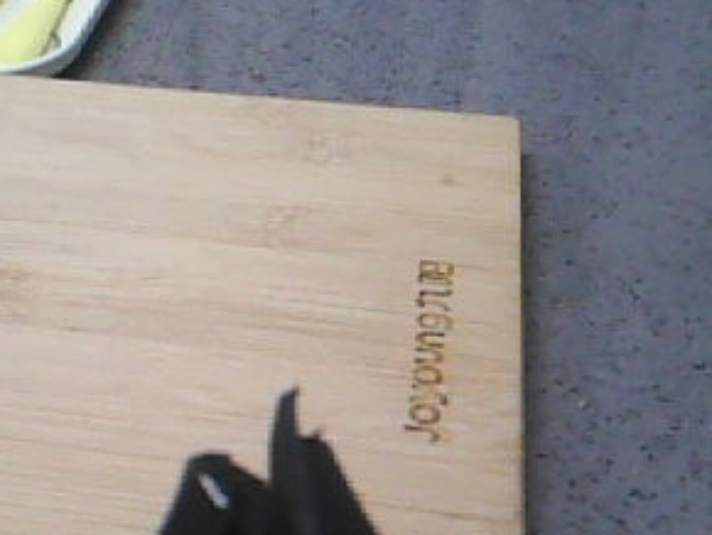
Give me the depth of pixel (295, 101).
41.4 centimetres
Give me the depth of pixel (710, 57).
48.9 centimetres
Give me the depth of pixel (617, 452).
31.9 centimetres
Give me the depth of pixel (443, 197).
37.4 centimetres
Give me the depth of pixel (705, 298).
37.1 centimetres
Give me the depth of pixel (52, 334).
31.7 centimetres
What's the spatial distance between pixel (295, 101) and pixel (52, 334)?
13.7 centimetres
